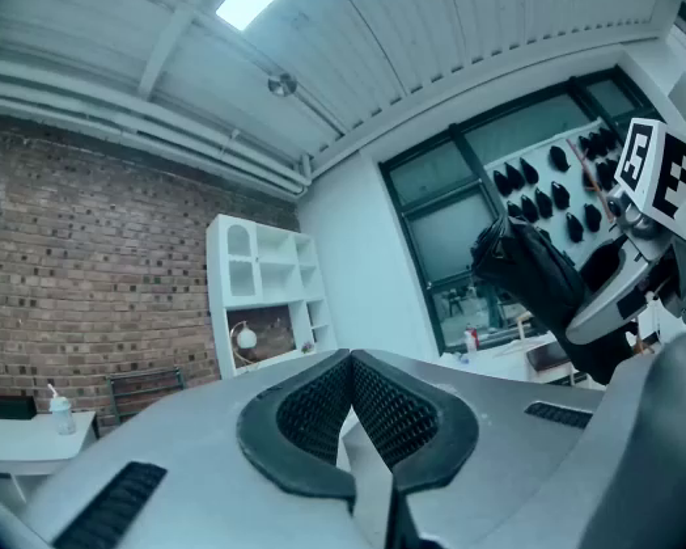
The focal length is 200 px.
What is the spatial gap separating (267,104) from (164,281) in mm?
1614

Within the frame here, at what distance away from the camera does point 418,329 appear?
1.52 m

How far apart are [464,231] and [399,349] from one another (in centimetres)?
117.8

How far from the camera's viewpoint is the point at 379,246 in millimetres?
1703

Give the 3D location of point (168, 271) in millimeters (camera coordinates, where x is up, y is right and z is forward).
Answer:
(-10, -1169, 1078)

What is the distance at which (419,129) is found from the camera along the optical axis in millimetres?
1561

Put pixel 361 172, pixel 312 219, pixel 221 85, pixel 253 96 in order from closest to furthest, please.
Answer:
pixel 221 85 → pixel 253 96 → pixel 361 172 → pixel 312 219

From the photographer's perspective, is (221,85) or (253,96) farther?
(253,96)

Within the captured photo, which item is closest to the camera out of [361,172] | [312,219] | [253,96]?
[253,96]

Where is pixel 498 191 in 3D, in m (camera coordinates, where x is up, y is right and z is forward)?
(0.695, 1.371, 1.379)

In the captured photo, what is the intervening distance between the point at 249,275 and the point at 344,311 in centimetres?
91.6

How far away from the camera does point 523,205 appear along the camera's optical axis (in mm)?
1281

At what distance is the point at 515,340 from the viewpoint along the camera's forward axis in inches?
54.71

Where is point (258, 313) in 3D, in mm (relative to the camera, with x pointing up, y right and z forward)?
(-338, -704, 1586)

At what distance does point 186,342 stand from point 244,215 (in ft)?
3.90

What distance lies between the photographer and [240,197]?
67.05 inches

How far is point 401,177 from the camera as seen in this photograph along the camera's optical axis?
6.283ft

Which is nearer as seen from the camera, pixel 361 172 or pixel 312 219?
pixel 361 172

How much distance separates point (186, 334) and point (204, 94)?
179.7 cm

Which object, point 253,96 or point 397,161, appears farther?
point 397,161

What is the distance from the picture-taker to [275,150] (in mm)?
1805

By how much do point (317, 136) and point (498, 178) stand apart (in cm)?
183.1

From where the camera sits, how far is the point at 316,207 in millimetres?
2119
